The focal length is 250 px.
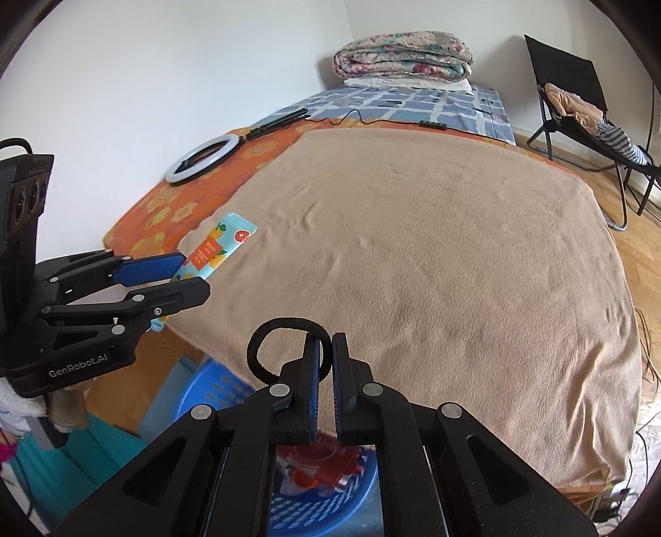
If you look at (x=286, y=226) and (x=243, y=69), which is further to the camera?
(x=243, y=69)

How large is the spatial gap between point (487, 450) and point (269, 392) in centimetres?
6.9

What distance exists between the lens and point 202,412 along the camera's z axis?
2.50 inches

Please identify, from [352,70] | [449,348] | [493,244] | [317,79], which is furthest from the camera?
[317,79]

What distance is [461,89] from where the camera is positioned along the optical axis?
850 millimetres

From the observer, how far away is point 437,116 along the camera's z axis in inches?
23.77

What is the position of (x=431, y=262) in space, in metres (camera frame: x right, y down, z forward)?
(0.106, -0.012, 0.240)

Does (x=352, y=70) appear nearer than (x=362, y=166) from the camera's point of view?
No

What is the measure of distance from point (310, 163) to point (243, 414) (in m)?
0.431

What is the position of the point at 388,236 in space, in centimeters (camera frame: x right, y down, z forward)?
(7.0, -4.3, 27.3)

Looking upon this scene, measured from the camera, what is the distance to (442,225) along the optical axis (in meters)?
0.269

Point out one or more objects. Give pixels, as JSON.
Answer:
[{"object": "basket", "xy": [306, 508]}, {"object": "black hair tie", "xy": [277, 326]}]

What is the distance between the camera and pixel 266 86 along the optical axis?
87.6 cm

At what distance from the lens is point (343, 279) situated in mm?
247

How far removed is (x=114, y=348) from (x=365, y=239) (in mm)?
251

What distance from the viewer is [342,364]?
92mm

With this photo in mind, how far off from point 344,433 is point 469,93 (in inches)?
54.81

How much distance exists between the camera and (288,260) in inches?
10.93
